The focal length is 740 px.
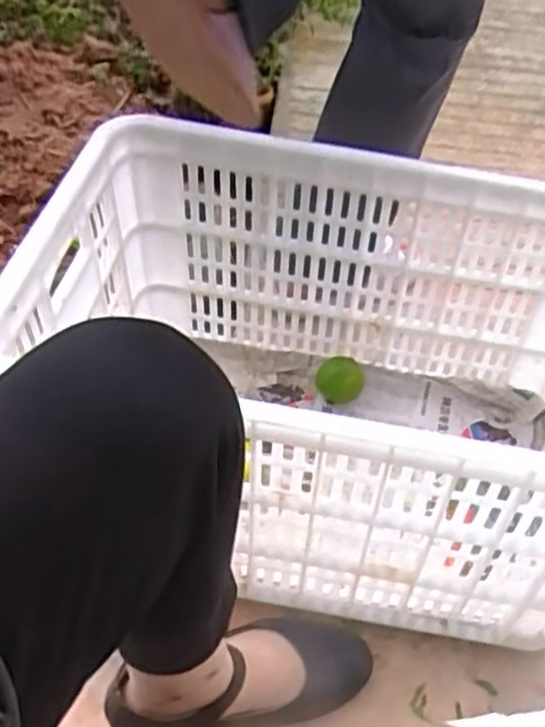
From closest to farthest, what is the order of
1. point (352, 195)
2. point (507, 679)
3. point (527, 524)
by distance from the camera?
point (527, 524)
point (507, 679)
point (352, 195)

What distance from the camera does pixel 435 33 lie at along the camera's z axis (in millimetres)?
808

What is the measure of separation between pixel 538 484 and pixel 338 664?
0.973 feet

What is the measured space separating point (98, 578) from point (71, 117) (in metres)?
1.320

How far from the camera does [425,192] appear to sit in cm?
75.8

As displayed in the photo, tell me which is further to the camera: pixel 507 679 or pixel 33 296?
pixel 507 679

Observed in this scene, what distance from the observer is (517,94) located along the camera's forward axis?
1614 mm

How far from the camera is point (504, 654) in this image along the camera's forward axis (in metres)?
0.709

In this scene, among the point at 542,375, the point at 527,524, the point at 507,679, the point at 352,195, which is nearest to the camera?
the point at 527,524

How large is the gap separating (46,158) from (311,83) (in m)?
0.560

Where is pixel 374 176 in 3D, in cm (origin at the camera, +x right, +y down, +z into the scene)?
(10.3, -18.5, 75.9)

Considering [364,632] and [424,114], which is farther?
[424,114]

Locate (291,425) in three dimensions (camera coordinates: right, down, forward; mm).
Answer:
(14, 45, 526)

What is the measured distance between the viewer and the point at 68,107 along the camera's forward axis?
1.552 m

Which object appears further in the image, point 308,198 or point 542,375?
point 542,375

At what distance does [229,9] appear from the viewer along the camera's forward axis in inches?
32.84

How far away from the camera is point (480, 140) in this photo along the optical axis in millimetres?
1435

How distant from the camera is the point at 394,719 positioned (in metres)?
0.670

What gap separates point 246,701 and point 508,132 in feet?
4.044

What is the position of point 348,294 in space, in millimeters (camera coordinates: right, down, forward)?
(89, -79, 867)

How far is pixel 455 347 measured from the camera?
89.4 centimetres

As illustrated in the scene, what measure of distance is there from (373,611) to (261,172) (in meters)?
0.457

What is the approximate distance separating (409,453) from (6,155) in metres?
1.101
